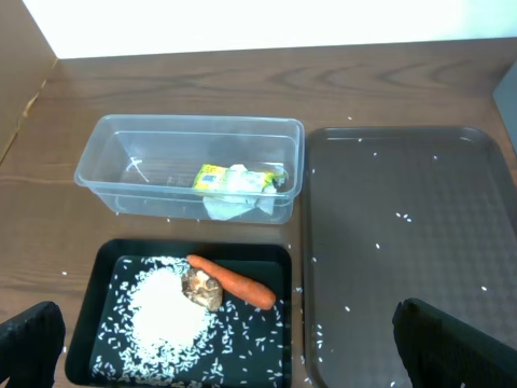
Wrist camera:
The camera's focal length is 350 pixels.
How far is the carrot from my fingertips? 37.2 cm
